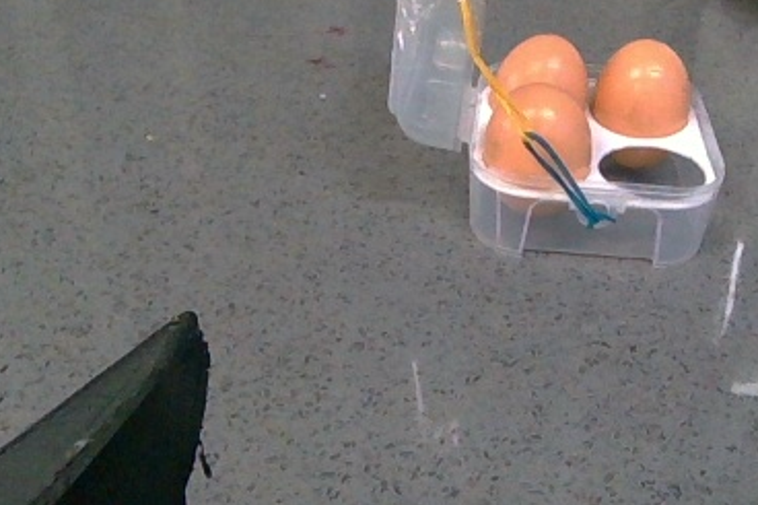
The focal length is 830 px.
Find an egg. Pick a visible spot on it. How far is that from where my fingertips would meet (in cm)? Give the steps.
Where the fingertips would meet: at (540, 344), depth: about 10.2 cm
Egg: at (548, 60), depth: about 34.6 cm
Forward = object depth - fingertip depth = 34.6 - 10.2 = 24.4 cm
Right of the fingertips: about 2.5 cm
Down from the fingertips: about -6.8 cm
Straight-line distance = sqrt(forward^2 + right^2 + down^2) = sqrt(24.4^2 + 2.5^2 + (-6.8)^2) = 25.5 cm
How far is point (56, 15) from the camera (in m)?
0.506
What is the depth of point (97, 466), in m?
0.075
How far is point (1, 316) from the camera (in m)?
0.284
